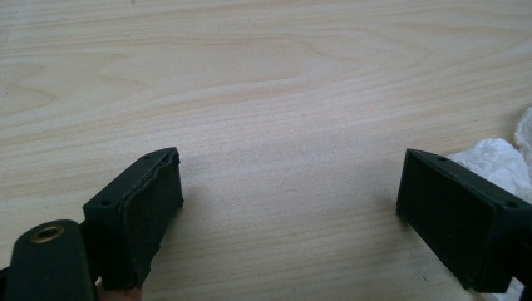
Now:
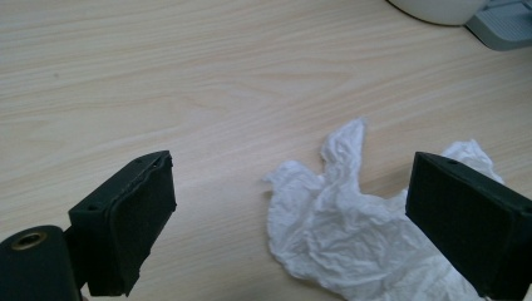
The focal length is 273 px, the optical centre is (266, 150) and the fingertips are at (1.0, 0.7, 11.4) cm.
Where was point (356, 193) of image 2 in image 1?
out of view
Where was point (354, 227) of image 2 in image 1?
out of view
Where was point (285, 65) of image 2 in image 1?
[432, 15]
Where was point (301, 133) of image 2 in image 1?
[471, 105]
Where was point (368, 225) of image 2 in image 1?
out of view
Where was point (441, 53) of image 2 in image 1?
out of view
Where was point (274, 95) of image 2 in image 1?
[423, 51]
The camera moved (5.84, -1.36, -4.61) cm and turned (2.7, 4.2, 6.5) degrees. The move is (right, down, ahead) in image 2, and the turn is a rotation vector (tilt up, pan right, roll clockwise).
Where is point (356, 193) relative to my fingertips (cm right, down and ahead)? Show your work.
In image 1: out of view, so can't triangulate
Estimated depth ≈ 14.7 cm
Right of the camera = (x − centre x) × depth ÷ focal length = (356 − 266) × 14.7 ÷ 273 = 4.8 cm
Down from the camera = (y − centre y) × depth ÷ focal length = (193 − 150) × 14.7 ÷ 273 = 2.3 cm
Offset = (right, down, depth) − fingertips = (4.8, 2.3, 14.7) − (1.0, 0.7, 11.4) = (3.8, 1.6, 3.3) cm
Between the fingers? no
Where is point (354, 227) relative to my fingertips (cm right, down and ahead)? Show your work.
In image 1: out of view, so can't triangulate
Estimated depth ≈ 13.7 cm
Right of the camera = (x − centre x) × depth ÷ focal length = (354 − 266) × 13.7 ÷ 273 = 4.4 cm
Down from the camera = (y − centre y) × depth ÷ focal length = (227 − 150) × 13.7 ÷ 273 = 3.9 cm
Offset = (right, down, depth) − fingertips = (4.4, 3.9, 13.7) − (1.0, 0.7, 11.4) = (3.4, 3.2, 2.3) cm
Between the fingers? no
